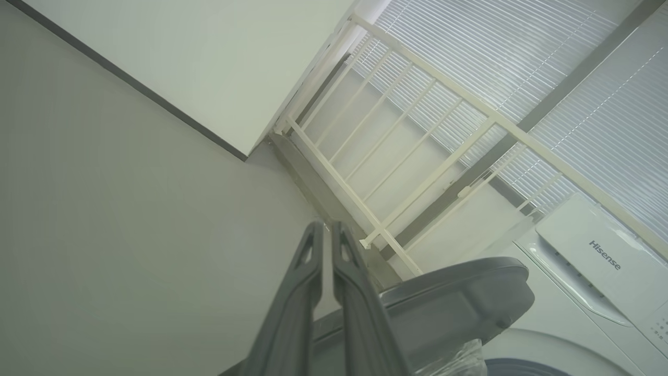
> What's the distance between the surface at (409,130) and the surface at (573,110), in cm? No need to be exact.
74 centimetres
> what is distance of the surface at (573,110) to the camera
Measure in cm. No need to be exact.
109 centimetres
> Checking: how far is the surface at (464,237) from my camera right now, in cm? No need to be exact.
134 centimetres
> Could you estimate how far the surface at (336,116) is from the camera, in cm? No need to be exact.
166 centimetres
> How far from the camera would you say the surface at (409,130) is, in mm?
1459 millimetres
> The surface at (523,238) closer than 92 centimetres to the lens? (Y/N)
Y
